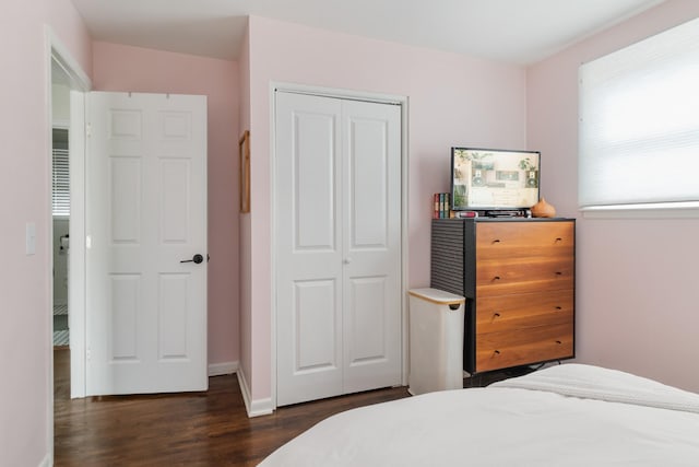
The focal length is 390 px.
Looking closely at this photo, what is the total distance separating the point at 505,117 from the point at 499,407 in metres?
2.82

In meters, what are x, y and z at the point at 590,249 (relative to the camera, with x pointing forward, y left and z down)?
(2.83, -1.74, 0.12)

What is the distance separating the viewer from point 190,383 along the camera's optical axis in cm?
290

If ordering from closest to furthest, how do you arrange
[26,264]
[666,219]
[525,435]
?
[525,435] < [26,264] < [666,219]

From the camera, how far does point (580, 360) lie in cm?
295

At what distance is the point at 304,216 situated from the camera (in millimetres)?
2721

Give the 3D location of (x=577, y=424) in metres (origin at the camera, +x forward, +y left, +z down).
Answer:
(1.02, -0.59, 0.50)

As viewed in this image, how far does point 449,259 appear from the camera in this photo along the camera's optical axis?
2855 mm

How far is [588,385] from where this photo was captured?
1.25 meters

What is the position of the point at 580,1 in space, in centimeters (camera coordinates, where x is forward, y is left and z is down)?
(238, -140, -140)

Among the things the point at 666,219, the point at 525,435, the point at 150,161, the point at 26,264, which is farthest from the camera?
the point at 150,161

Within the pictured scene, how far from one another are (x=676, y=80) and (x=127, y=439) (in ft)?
12.5

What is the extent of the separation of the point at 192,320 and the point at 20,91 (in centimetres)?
179

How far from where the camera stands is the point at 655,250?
2.40 m

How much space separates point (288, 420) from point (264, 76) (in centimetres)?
222

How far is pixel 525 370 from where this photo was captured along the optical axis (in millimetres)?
3215

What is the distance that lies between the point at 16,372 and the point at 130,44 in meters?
2.41

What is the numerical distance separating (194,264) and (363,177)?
1.41m

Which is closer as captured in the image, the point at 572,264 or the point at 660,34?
the point at 660,34

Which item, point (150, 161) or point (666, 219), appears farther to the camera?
point (150, 161)

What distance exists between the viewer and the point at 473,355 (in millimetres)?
2607

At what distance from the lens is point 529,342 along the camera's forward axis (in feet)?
9.04
